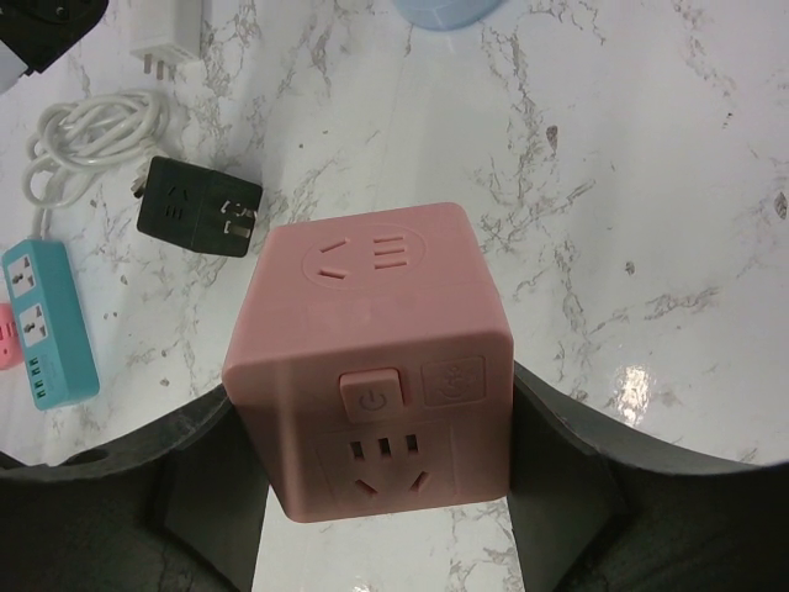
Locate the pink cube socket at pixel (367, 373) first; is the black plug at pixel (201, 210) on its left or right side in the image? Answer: left
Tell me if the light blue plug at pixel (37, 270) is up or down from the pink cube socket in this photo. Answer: up
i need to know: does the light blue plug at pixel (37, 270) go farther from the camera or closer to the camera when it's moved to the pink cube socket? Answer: closer
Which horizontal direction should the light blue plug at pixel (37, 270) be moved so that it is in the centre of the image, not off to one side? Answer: right
